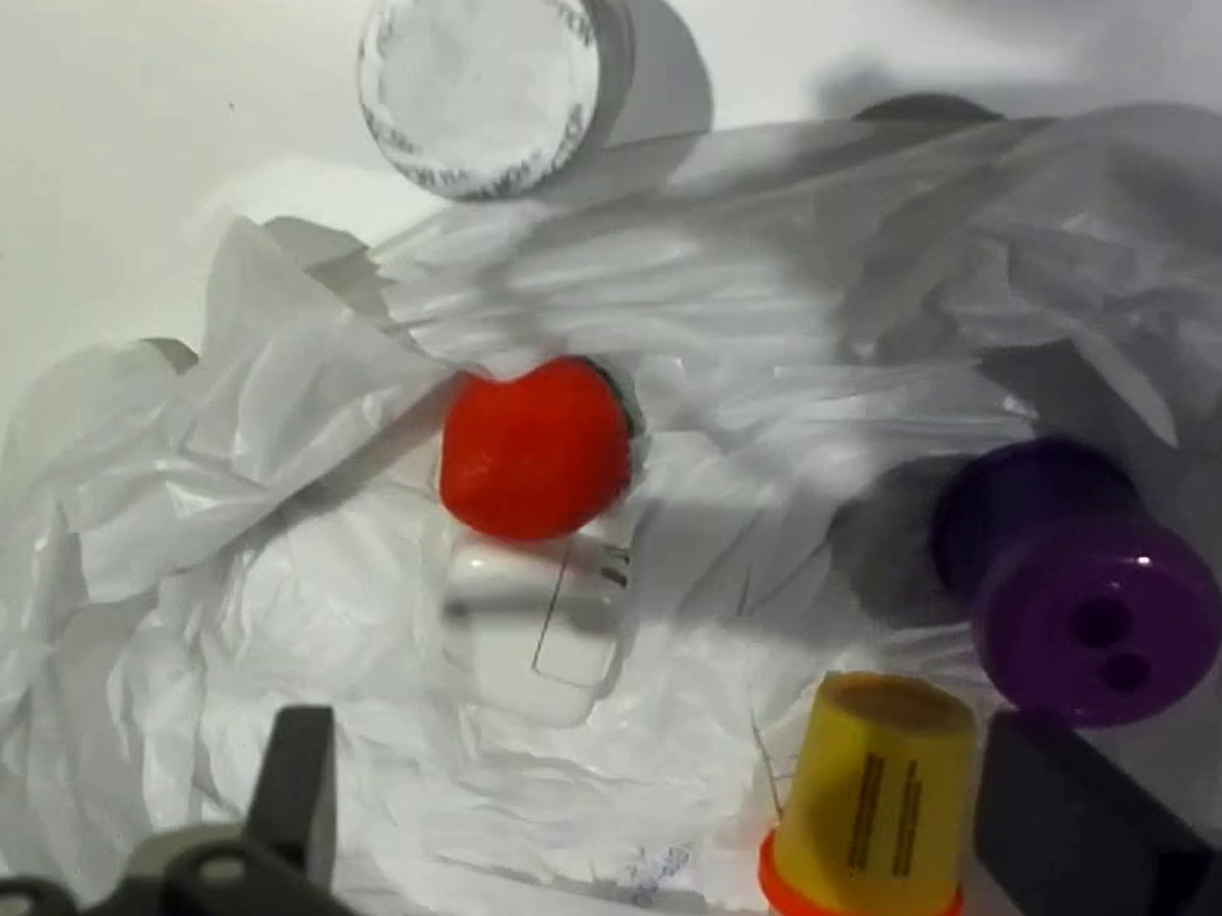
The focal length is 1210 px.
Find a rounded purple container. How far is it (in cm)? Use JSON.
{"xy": [1091, 596], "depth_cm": 23.9}
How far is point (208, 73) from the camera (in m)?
0.282
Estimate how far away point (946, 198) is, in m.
0.220
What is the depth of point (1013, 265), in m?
0.219
